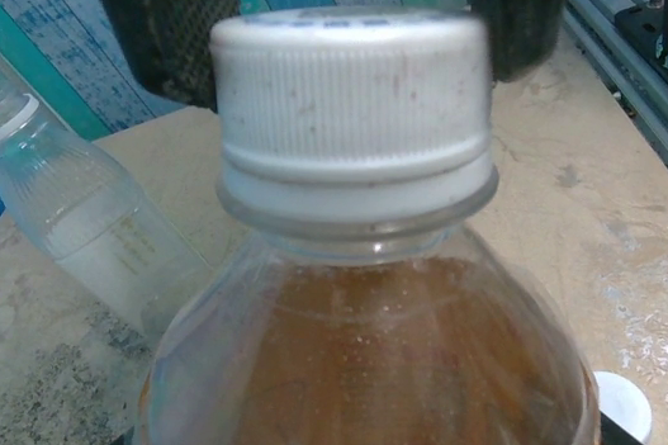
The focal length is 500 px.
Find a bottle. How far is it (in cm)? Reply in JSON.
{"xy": [72, 200], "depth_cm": 25.5}
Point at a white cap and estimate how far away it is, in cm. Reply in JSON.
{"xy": [623, 401], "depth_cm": 22.7}
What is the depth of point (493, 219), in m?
0.34
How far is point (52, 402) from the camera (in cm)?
36.5
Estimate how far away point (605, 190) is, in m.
0.33
